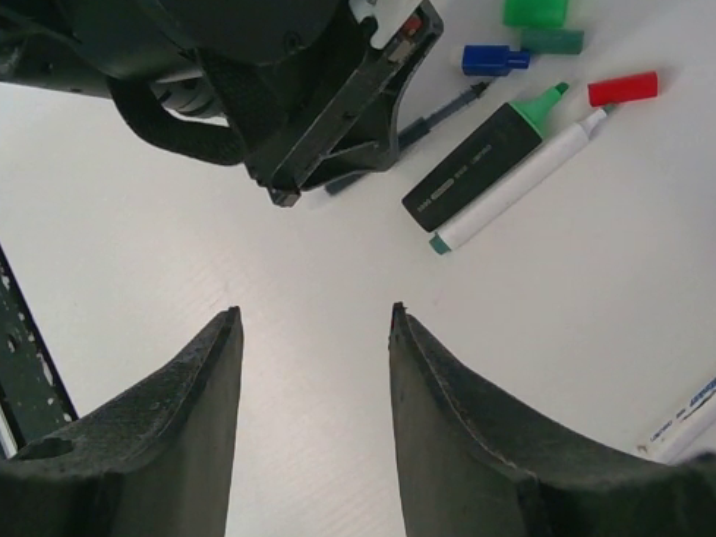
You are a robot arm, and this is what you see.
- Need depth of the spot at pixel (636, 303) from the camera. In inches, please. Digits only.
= 11.8
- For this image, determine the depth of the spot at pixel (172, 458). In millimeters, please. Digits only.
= 73
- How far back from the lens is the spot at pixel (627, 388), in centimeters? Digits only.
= 29.8
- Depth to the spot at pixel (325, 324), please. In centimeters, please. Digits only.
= 35.0
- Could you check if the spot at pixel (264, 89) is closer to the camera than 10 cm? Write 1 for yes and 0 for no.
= 0
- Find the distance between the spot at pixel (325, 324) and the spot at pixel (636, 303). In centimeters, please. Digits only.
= 15.6
